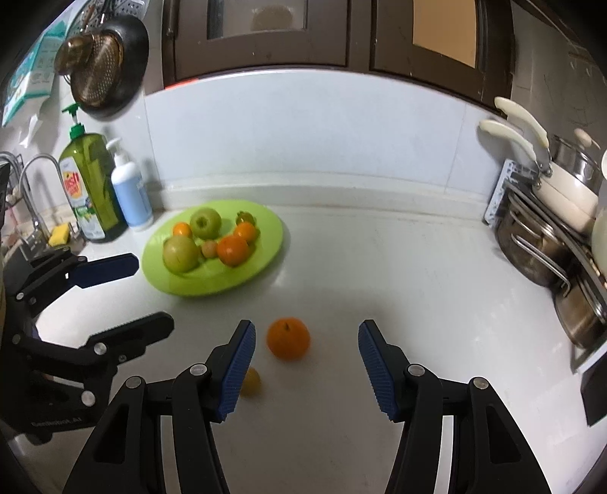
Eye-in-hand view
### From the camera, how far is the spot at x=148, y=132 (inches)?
12.8in

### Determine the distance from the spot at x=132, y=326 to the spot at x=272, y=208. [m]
0.358m

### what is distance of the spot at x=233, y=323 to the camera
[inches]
9.7in

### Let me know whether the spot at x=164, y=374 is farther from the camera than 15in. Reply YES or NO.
NO

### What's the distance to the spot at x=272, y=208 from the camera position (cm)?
42.5cm

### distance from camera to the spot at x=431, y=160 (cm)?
37.0cm

